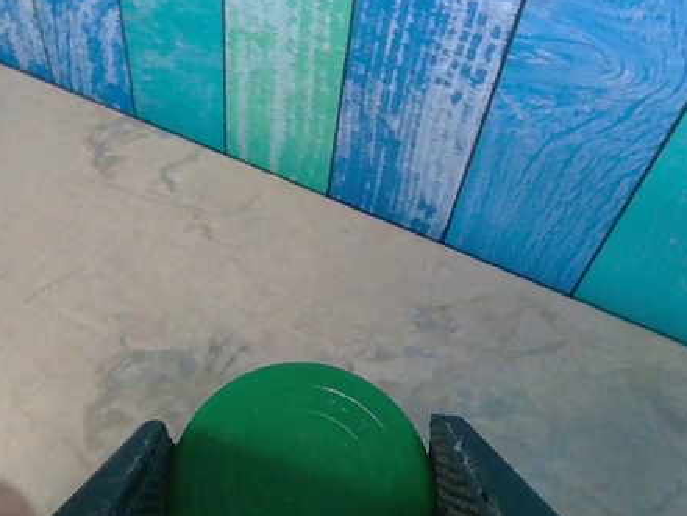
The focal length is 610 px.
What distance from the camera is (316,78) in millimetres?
412

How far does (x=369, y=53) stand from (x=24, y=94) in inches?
12.38

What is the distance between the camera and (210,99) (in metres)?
0.47

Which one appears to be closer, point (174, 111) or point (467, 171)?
point (467, 171)

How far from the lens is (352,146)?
0.44 metres

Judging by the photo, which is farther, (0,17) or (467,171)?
(0,17)

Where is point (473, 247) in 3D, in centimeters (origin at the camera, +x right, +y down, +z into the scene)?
(9.3, -0.8, 44.9)

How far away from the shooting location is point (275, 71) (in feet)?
1.39

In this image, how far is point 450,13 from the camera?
1.126 ft

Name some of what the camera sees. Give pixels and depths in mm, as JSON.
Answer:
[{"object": "dark green cap", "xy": [300, 473], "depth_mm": 87}]

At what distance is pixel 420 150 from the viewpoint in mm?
414

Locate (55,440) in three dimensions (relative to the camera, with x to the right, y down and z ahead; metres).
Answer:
(-0.155, 0.098, 0.318)

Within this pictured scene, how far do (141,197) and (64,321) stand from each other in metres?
0.11

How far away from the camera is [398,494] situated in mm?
86

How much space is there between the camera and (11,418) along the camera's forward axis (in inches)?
12.71

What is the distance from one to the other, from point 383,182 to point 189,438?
37.0 cm

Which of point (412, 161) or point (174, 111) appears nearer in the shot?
point (412, 161)

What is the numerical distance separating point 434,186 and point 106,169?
0.24 m
